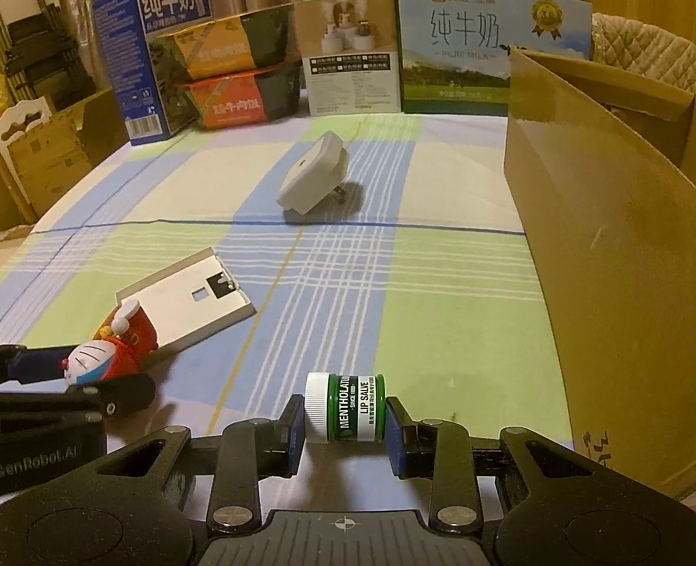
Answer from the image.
closest between the point at x=98, y=316 and the point at x=374, y=77	the point at x=98, y=316
range to the point at x=617, y=375	117 mm
viewer distance to the point at x=315, y=147	311 mm
real distance the point at x=617, y=375 to the point at x=130, y=91	672 mm
closer to camera (the point at x=291, y=152 vs the point at x=33, y=443)	the point at x=33, y=443
